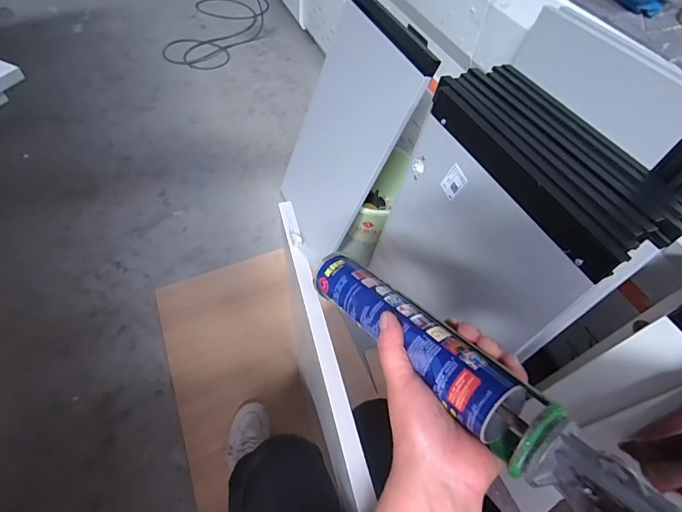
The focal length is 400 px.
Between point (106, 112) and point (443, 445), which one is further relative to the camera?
point (106, 112)

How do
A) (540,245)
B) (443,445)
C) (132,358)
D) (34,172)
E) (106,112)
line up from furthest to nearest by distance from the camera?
(106,112), (34,172), (132,358), (540,245), (443,445)

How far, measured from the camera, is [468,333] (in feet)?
1.004

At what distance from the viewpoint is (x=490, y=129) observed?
2.014ft

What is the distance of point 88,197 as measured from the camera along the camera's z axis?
1.415 meters

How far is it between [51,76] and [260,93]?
3.283 feet

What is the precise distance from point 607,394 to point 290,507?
19.92 inches

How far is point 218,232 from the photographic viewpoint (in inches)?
54.22

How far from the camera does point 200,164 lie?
1.567 metres

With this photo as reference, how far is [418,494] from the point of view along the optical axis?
0.846 ft

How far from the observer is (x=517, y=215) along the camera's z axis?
59.1 centimetres

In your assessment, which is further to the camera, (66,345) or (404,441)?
(66,345)

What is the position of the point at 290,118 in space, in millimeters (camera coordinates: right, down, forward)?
(-226, -619, 1764)

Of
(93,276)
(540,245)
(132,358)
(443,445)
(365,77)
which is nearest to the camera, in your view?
(443,445)

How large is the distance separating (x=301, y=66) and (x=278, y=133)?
539 millimetres

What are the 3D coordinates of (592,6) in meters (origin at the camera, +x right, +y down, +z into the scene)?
(0.439, -0.435, 0.683)

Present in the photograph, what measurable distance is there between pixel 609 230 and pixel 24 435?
4.193ft

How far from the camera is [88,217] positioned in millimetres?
1364

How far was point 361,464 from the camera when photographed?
36.4 cm

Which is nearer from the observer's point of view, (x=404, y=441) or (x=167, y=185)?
(x=404, y=441)

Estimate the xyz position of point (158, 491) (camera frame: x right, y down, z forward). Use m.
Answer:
(-0.416, 0.535, 0.925)

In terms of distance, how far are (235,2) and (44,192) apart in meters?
1.724

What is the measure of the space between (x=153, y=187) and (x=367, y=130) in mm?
896
